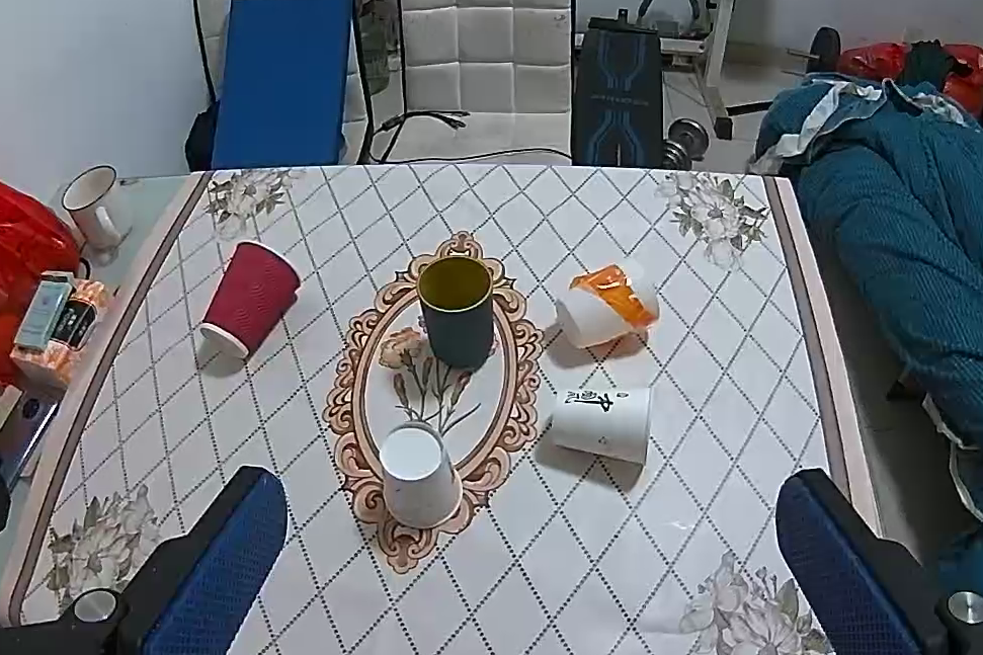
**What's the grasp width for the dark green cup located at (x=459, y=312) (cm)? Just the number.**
6.7

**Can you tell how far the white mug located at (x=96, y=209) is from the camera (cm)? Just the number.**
72.9

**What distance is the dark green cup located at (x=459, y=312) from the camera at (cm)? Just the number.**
58.2

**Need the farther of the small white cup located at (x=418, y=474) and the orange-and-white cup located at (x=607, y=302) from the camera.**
orange-and-white cup

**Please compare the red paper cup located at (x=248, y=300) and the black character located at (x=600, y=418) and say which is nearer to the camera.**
black character

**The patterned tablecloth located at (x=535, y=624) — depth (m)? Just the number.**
0.494

